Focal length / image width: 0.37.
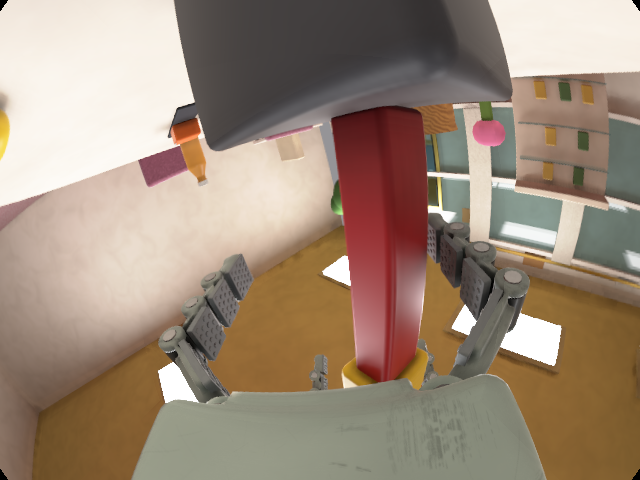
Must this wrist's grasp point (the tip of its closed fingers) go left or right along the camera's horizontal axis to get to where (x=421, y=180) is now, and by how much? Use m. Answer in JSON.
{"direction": "right", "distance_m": 0.037}

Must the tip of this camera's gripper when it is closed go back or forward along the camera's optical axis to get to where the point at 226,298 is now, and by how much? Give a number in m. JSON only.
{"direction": "back", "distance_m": 0.026}

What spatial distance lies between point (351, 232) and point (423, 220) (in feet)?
0.114

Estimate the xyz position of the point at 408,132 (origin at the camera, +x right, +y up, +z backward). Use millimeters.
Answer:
(35, 43, -83)

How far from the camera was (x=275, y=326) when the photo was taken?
3.343m

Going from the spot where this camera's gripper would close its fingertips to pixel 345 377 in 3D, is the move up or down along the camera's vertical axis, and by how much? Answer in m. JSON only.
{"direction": "down", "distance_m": 0.087}

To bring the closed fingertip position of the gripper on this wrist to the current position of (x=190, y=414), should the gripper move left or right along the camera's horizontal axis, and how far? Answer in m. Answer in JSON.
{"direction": "left", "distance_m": 0.037}

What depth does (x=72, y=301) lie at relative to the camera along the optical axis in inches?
92.31

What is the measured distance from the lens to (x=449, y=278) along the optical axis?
107mm

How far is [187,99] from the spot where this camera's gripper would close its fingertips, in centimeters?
35.4

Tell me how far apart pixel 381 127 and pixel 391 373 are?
0.129 m

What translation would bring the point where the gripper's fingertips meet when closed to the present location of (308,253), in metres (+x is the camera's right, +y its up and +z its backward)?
(-0.256, -0.286, -4.976)

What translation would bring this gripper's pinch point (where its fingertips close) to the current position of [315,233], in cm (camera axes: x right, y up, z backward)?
(-11.2, 15.8, -539.4)

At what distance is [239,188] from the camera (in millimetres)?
4152

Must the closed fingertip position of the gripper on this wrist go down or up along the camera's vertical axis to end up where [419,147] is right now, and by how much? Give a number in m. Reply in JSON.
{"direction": "up", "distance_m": 0.046}

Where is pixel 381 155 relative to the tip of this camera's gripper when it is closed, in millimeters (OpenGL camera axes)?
(14, 36, 71)

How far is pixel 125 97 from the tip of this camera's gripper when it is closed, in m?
0.287

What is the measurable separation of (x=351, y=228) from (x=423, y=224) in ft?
0.114

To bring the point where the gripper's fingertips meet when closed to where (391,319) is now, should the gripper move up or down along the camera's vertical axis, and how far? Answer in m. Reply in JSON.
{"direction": "down", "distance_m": 0.031}

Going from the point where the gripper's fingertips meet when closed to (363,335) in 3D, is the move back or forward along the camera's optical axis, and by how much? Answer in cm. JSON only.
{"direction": "back", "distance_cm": 2.7}
